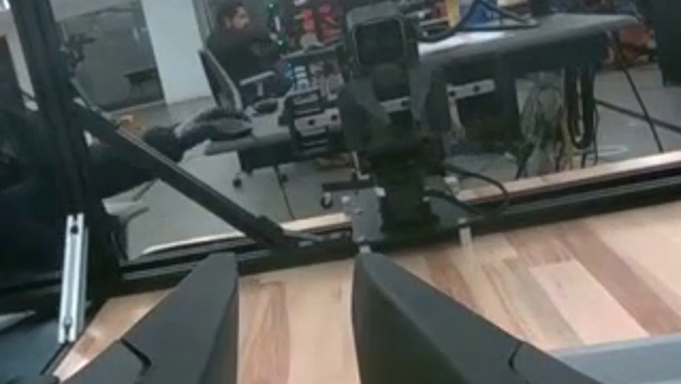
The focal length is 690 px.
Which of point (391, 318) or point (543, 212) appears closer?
point (391, 318)

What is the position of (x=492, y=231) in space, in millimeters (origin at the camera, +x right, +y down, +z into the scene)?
(158, 42, 784)

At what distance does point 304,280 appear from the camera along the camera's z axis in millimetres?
749

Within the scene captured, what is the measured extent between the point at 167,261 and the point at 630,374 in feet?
1.80

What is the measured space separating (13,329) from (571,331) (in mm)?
633

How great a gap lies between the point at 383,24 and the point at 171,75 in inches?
169.28

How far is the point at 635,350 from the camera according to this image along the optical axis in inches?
18.72

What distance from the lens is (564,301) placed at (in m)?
0.60

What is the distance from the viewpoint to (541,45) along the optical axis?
4.251 ft

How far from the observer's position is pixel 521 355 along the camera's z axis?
7.6 cm

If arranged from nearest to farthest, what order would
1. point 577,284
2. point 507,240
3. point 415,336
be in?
point 415,336
point 577,284
point 507,240

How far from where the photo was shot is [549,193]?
0.84 meters

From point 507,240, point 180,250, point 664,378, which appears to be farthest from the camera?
point 180,250

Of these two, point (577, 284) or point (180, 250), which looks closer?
point (577, 284)

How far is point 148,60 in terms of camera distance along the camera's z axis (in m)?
4.66

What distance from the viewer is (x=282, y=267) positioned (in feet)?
2.62

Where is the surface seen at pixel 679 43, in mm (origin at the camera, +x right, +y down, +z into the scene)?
(1999, -896, 4468)

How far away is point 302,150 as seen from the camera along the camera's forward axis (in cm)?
132.5

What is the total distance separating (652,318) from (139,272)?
1.776 ft

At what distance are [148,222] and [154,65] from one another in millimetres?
3997

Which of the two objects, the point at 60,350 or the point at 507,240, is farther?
the point at 507,240

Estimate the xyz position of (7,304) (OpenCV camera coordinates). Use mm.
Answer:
(-416, 142, 821)

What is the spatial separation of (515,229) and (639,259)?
0.474ft
